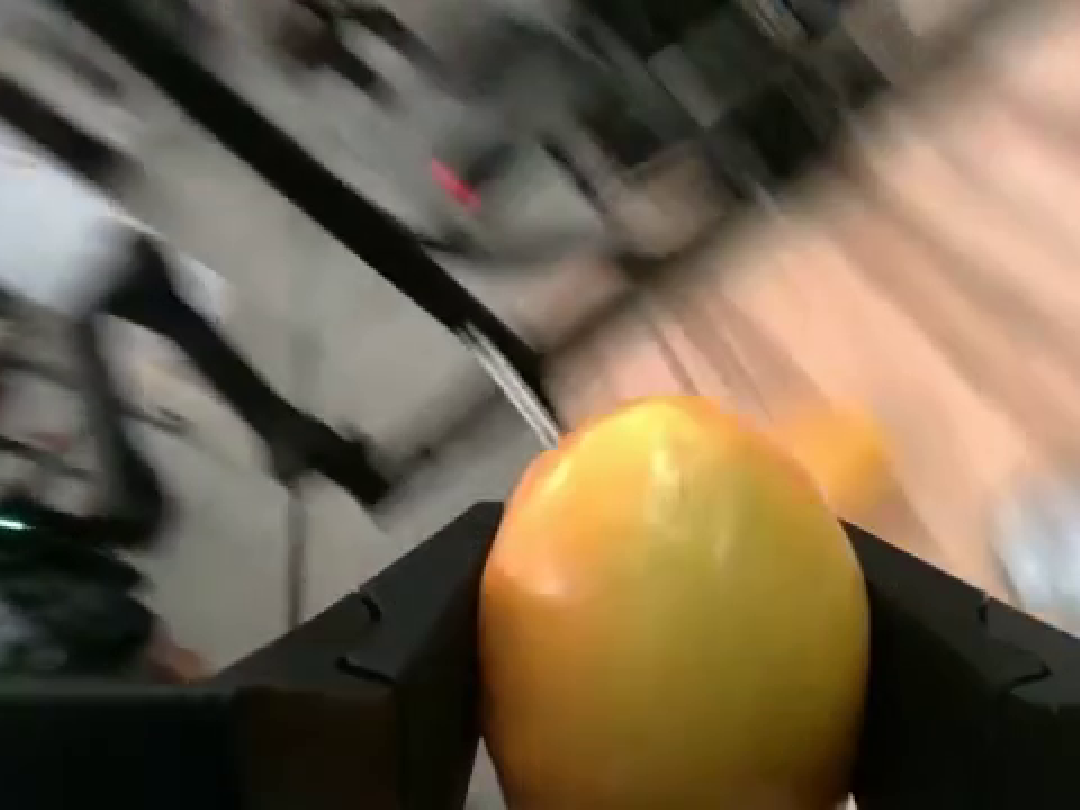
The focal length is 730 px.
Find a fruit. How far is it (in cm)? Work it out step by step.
Location: (673, 588)
Endpoints: (482, 605), (864, 601)
Span in pixels = sqrt((864 - 482)^2 + (605 - 601)^2) = 382 px
Physical span: about 4.1 cm
Depth = focal length * physical span / span in pixels = 730 * 4.1 / 382 = 7.8 cm
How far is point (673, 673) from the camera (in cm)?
7.0
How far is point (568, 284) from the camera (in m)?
0.929
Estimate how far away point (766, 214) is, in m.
0.791
